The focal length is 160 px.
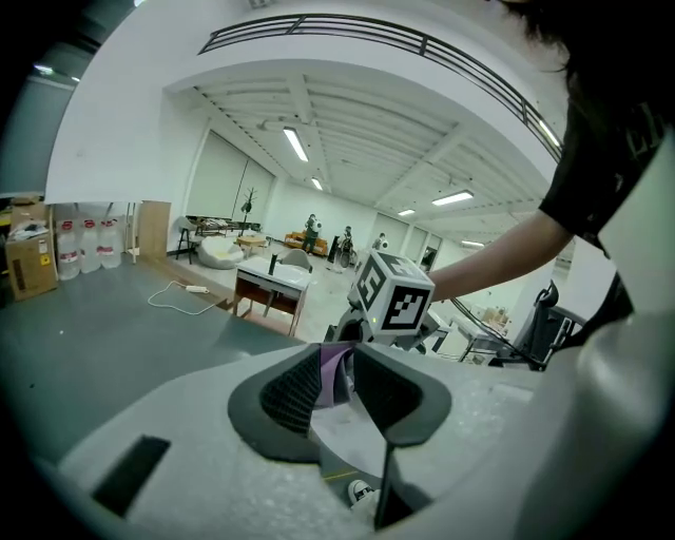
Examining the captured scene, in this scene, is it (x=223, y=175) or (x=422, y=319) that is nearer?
(x=422, y=319)

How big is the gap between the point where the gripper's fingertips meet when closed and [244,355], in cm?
117.0

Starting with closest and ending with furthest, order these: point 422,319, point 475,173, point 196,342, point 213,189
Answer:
point 422,319 < point 196,342 < point 475,173 < point 213,189

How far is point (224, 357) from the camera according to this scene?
0.83 metres

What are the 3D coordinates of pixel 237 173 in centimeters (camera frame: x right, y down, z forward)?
(-258.2, -241.7, 337.5)

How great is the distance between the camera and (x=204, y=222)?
264.0 cm

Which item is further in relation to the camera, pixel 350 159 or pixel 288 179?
pixel 288 179

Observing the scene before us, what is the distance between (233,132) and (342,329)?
4.41 metres

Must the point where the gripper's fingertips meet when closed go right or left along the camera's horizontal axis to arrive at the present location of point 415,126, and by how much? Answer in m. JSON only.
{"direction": "right", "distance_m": 0.999}

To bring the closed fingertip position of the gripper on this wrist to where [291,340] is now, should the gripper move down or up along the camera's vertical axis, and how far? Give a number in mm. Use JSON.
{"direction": "down", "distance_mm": 564}

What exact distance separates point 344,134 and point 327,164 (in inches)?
66.49

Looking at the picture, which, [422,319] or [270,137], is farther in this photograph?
[270,137]

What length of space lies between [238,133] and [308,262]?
344.6 centimetres

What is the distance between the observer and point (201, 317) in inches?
41.00

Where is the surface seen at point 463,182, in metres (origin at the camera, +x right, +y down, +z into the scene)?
(2.253, -1.507, 2.224)

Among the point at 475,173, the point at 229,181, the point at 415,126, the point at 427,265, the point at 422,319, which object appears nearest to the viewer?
the point at 422,319

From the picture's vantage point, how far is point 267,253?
428.8cm

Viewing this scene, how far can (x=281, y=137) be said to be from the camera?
2.83m

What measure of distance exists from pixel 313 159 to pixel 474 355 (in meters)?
5.21

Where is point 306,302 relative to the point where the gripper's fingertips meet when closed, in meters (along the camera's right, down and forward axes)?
(-0.522, 0.526, 2.430)

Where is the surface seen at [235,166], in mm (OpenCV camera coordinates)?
(-2548, -2520, 3186)

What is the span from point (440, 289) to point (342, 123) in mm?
2860

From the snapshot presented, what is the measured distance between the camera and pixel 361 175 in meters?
3.85

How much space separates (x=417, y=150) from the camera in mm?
2044

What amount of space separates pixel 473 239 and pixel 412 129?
4.08 metres

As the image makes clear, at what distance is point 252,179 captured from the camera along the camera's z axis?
4.07 meters

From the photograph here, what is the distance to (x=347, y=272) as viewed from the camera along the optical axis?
4.89m
